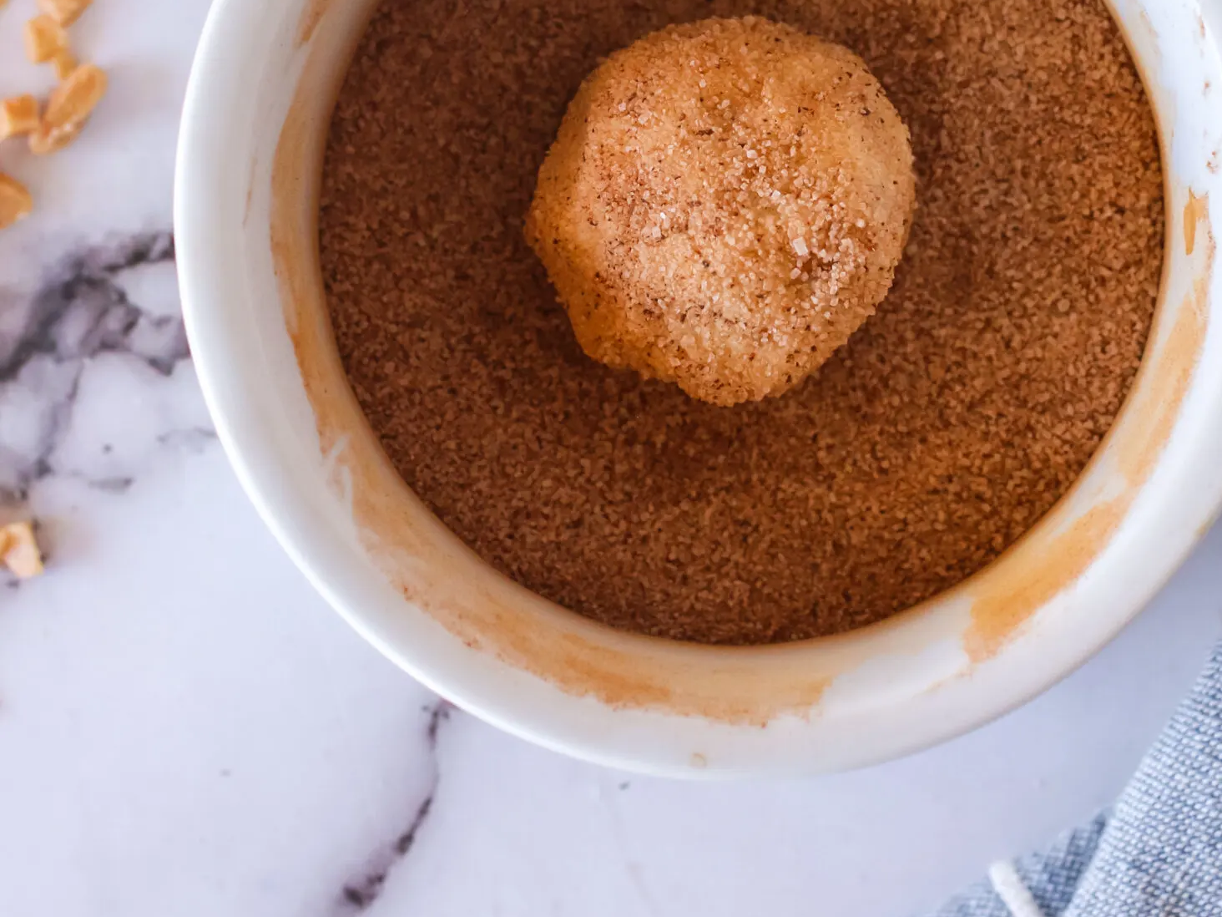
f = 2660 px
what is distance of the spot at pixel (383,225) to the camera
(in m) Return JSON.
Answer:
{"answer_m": 0.236}
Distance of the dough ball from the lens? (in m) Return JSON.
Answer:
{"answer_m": 0.227}
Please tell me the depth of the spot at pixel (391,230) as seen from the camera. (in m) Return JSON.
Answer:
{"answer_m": 0.237}
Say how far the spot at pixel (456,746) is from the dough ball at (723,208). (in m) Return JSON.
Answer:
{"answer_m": 0.065}
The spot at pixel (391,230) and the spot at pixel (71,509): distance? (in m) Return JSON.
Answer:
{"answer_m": 0.047}
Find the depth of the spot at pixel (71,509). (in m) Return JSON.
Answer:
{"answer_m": 0.255}
